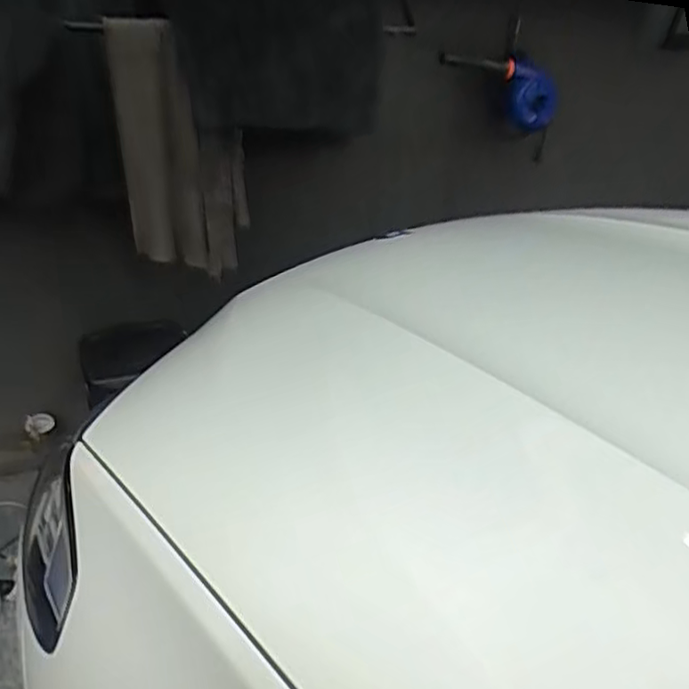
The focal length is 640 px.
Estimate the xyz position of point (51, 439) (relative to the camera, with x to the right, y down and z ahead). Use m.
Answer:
(-0.882, 0.285, 1.937)

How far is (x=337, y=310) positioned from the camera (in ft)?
3.060

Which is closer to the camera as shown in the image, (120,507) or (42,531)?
(120,507)

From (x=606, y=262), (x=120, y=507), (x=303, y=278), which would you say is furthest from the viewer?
(x=606, y=262)

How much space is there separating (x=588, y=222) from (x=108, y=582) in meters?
1.144

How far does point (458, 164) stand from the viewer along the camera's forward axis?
1610 millimetres

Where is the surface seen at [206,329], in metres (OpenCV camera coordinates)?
(-0.239, -0.025, 1.113)

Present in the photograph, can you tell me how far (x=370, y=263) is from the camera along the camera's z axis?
1280mm

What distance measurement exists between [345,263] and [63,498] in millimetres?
702

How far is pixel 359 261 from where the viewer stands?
1275 millimetres

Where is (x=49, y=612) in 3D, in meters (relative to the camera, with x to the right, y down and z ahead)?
(-0.306, 0.278, 0.669)

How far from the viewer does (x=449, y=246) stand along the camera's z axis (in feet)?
4.314

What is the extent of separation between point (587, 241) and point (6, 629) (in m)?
1.626

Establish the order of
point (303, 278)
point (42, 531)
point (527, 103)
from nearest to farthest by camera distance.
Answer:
point (42, 531) → point (303, 278) → point (527, 103)

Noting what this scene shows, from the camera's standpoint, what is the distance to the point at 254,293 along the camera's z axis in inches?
45.63

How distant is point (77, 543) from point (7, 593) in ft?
3.833

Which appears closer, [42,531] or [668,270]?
[42,531]

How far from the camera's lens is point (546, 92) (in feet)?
4.975

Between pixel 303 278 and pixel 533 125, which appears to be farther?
pixel 533 125

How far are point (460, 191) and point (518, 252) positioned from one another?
0.396 metres

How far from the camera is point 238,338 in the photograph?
3.509 ft

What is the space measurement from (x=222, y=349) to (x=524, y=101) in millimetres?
962

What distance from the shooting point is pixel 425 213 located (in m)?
1.687
